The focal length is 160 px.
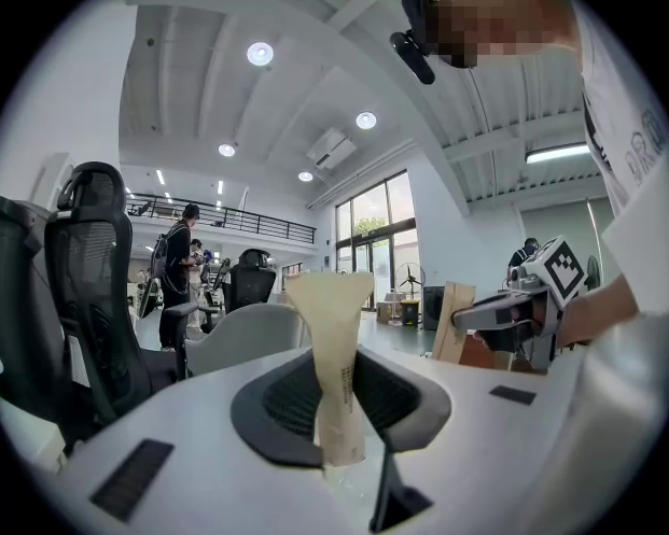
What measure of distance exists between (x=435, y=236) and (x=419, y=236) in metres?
0.40

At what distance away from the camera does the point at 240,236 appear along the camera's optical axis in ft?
16.35

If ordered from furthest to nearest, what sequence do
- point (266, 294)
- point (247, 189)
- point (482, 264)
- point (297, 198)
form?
point (297, 198) → point (247, 189) → point (482, 264) → point (266, 294)

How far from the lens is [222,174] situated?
15.446 ft

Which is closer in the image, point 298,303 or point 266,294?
point 298,303

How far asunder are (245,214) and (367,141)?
4.93m

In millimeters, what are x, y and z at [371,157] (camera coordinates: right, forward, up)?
(1152, 4518, 3472)

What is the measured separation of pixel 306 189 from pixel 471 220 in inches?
239.59

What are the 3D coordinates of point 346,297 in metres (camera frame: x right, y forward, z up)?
(0.006, 0.084, -0.016)

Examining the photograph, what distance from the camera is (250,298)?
126.4 cm

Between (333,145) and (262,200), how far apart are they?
3301 mm

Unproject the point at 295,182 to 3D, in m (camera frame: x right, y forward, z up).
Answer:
(-1.622, 6.296, 3.575)

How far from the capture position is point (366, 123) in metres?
3.35

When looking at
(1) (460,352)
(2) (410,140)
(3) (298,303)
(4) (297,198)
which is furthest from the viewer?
(4) (297,198)

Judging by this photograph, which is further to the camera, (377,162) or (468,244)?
(377,162)

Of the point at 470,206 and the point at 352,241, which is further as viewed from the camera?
the point at 352,241

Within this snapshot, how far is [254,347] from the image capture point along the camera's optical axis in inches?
16.81

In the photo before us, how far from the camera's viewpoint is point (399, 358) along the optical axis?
7.5cm

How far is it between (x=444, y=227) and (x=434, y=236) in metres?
0.30

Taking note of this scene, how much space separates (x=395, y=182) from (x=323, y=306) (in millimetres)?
5502

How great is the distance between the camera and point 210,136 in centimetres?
380.3

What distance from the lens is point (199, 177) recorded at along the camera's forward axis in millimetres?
4439

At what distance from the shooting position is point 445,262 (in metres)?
3.23
